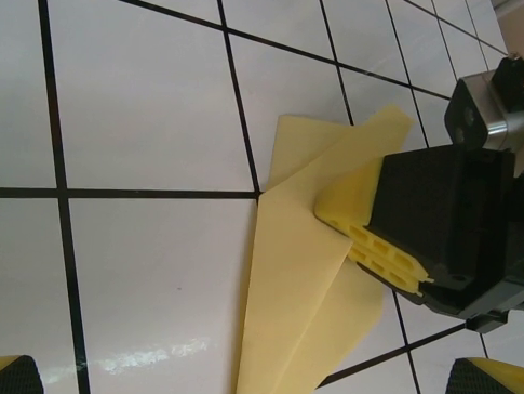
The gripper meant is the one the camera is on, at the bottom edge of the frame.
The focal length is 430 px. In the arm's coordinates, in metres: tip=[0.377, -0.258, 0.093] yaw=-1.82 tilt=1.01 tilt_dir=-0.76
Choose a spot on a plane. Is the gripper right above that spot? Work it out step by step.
Plane: at (299, 316)
Spot straight below the gripper: (103, 380)
Gap right in the picture ≈ 0.095 m
Gap up in the picture ≈ 0.031 m
Picture right, in the arm's axes = (cos(yaw), sin(yaw)) = (cos(-1.82), sin(-1.82)) = (-0.247, -0.969)
Picture up, in the arm's axes = (-sin(yaw), cos(yaw)) = (0.969, -0.247)
Move = gap right × picture right + gap up × picture up = 0.095 × (-0.247, -0.969) + 0.031 × (0.969, -0.247) = (0.007, -0.100) m
Target = tip + move = (0.377, -0.258) + (0.007, -0.100) = (0.384, -0.358) m
Length of the move = √(0.007² + (-0.100)²) = 0.100 m
Lined up (within 0.02 m)? 0.100 ≥ 0.02, so no
